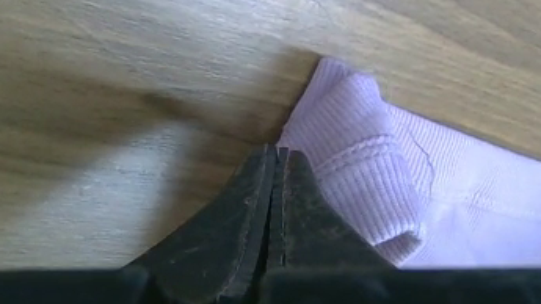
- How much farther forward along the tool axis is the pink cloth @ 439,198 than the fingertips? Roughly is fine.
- About 3 centimeters.
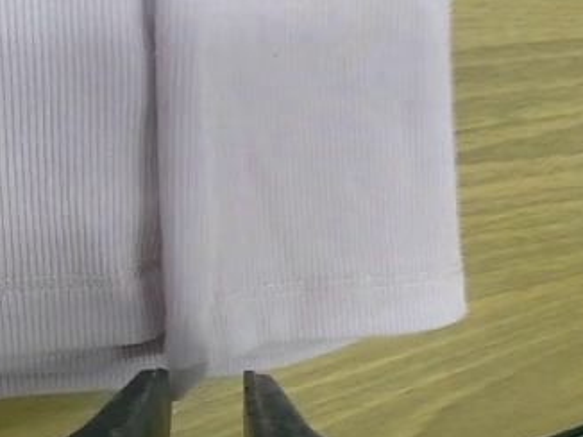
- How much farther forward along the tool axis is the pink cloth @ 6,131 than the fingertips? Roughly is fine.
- About 4 centimeters.
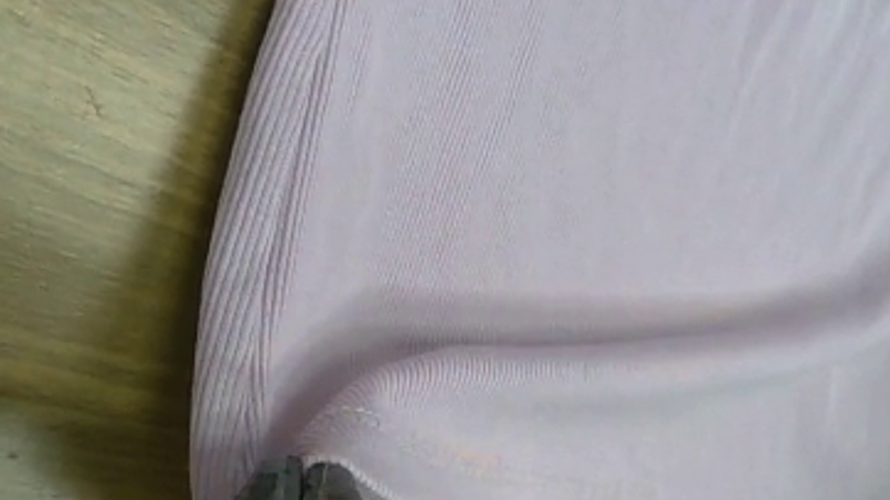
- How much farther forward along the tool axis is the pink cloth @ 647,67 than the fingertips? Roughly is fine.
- About 13 centimeters.
